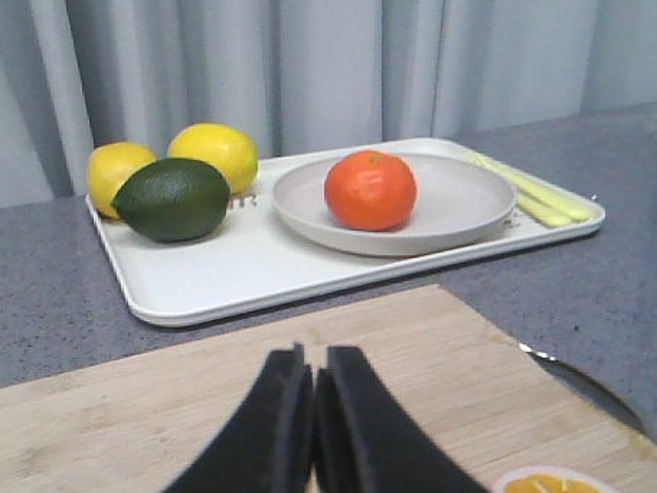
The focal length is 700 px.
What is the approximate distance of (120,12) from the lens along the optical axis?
2.065 ft

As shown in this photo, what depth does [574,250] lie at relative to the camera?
0.535 m

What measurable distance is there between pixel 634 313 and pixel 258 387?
15.63 inches

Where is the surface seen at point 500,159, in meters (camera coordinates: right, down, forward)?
(0.179, -0.091, 0.739)

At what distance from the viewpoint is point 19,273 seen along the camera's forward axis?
0.509 meters

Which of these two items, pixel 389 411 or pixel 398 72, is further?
pixel 398 72

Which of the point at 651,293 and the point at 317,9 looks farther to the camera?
the point at 317,9

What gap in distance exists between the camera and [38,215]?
1.999 feet

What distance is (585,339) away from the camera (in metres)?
0.421

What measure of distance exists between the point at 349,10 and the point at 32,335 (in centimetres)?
45.8

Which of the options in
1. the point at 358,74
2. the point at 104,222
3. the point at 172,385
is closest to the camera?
the point at 172,385

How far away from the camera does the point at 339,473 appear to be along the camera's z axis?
98mm

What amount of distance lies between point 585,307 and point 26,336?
1.143 feet

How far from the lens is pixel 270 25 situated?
2.343 ft

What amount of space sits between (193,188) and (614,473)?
1.108ft

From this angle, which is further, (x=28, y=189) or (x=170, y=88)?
(x=170, y=88)

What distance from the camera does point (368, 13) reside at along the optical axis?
0.725 m

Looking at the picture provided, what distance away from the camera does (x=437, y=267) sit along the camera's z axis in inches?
19.99

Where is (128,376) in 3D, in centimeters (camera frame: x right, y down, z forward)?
(-10.2, 6.7, 36.3)

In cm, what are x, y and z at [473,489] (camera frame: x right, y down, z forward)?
(1.5, 2.6, 7.6)

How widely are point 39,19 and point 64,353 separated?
1.067 ft

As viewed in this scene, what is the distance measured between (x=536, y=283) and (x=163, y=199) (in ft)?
0.885

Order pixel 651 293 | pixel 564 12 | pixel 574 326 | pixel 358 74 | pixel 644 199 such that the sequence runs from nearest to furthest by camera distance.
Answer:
pixel 574 326 < pixel 651 293 < pixel 644 199 < pixel 358 74 < pixel 564 12
